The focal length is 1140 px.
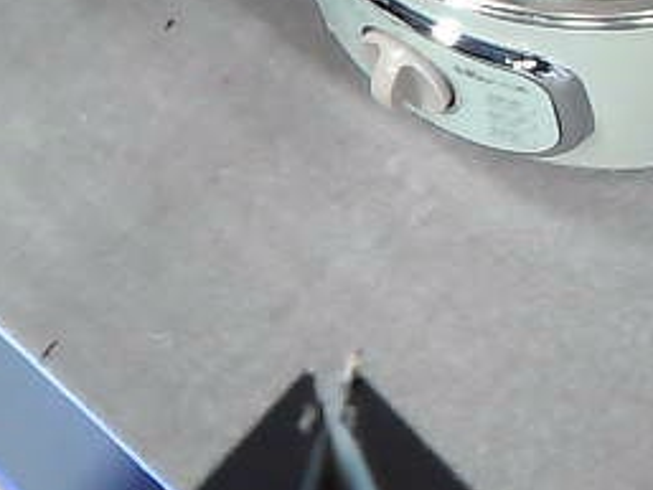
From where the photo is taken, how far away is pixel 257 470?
104mm

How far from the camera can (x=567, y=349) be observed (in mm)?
440

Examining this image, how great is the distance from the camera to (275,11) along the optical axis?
0.515 metres

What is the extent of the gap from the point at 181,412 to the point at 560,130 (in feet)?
0.635

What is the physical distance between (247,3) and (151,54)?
50 millimetres

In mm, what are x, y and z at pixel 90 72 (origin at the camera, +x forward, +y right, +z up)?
(529, -110, 80)

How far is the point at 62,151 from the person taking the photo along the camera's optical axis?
51.9 cm

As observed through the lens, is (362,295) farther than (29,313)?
No

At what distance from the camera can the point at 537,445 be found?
1.419ft

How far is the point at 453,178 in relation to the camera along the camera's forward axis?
47.2 cm

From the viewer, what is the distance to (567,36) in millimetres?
338

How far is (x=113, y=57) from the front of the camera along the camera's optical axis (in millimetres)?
528

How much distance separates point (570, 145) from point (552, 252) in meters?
0.066

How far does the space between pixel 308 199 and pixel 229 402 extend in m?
0.091

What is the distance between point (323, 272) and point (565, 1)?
0.176 meters

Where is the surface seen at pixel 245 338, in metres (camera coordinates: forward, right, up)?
(0.472, -0.033, -0.039)

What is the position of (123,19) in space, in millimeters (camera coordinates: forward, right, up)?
(533, -96, 106)

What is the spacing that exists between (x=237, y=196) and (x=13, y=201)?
0.105m

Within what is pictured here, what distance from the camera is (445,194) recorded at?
47.1 centimetres
